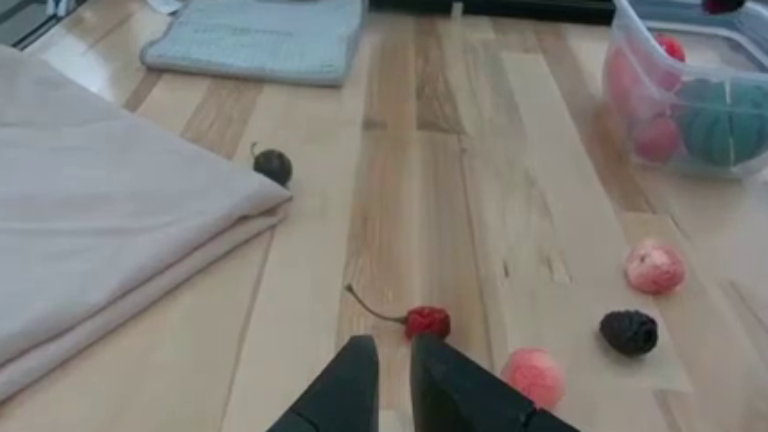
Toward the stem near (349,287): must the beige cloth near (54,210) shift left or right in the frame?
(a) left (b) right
(b)
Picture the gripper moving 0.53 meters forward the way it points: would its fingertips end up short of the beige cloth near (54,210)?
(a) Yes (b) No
(b)
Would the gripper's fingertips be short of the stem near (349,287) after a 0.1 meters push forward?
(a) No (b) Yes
(b)
